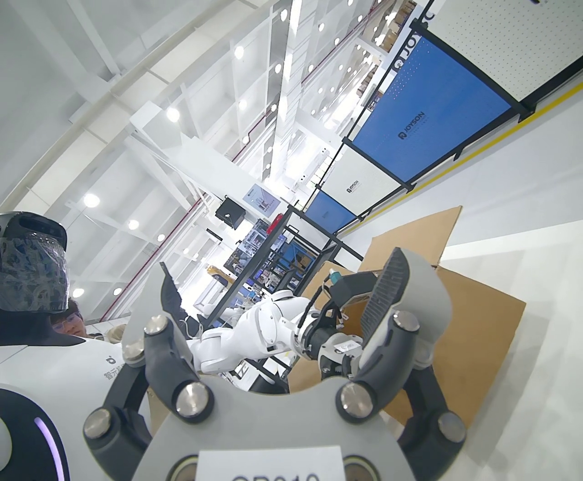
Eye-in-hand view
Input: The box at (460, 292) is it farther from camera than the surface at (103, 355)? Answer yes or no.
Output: no
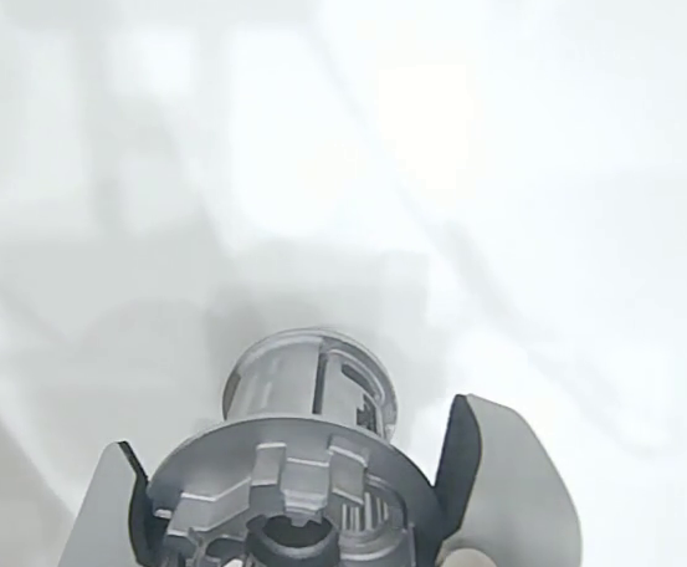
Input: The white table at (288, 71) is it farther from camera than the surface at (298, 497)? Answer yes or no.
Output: yes
